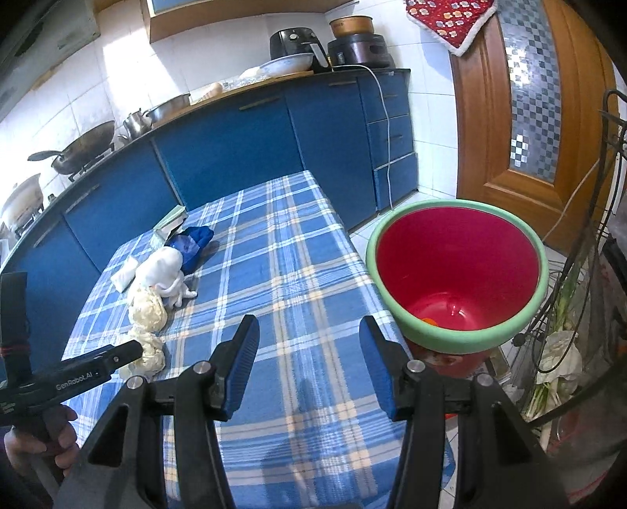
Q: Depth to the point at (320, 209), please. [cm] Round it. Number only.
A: 36
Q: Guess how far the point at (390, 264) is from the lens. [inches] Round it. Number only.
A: 14
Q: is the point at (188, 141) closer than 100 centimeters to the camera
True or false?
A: true
